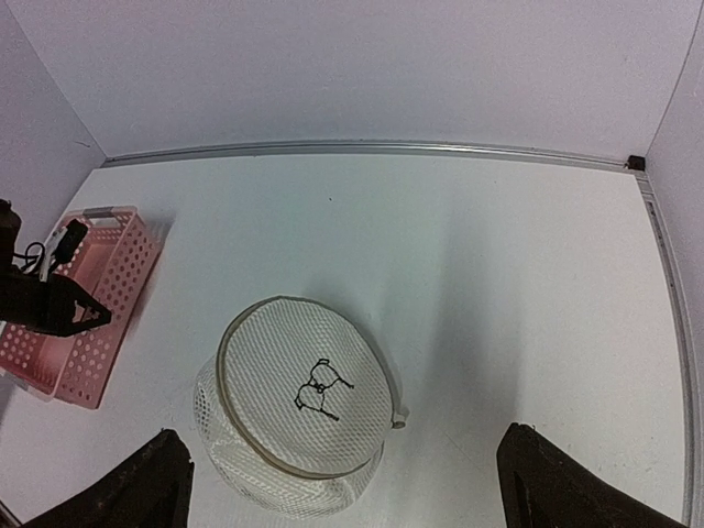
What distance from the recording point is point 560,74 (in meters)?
0.417

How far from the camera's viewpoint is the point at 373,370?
333mm

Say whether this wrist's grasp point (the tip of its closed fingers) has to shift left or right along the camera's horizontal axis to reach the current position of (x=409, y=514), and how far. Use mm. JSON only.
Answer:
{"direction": "right", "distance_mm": 60}

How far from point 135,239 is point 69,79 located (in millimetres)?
487

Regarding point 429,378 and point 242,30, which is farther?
point 242,30

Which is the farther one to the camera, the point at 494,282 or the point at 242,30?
the point at 242,30

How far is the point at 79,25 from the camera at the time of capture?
0.482 m

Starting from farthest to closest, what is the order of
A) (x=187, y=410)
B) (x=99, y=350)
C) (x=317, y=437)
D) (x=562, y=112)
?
1. (x=562, y=112)
2. (x=99, y=350)
3. (x=187, y=410)
4. (x=317, y=437)

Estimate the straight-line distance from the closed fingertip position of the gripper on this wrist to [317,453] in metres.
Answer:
0.176

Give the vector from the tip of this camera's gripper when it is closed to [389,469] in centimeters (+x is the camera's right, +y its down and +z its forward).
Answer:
(4.2, 14.2, 22.7)

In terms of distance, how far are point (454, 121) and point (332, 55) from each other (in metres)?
0.210

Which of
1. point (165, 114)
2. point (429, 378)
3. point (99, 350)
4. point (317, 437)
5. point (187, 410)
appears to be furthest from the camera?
point (165, 114)

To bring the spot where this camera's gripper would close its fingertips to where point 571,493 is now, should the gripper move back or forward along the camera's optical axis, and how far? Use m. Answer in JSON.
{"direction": "back", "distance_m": 0.034}

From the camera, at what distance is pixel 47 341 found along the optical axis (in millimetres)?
481

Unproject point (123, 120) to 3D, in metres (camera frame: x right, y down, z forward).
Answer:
(-0.476, -0.312, 0.679)

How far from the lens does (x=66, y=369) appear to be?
1.201 ft

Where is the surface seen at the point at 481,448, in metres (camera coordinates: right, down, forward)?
(0.130, 0.173, 0.314)

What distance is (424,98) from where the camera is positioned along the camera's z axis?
51.8 centimetres

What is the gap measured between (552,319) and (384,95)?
15.47 inches

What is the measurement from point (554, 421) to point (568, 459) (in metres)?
0.305

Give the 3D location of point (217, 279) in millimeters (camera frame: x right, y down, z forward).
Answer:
(-169, 20, 484)

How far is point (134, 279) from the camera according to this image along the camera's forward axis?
18.88 inches

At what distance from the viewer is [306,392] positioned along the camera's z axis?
28.4 cm

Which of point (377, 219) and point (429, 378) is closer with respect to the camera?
point (429, 378)

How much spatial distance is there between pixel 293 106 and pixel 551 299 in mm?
483

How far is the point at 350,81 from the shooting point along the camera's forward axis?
1.718 feet

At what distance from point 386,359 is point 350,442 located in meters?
0.129
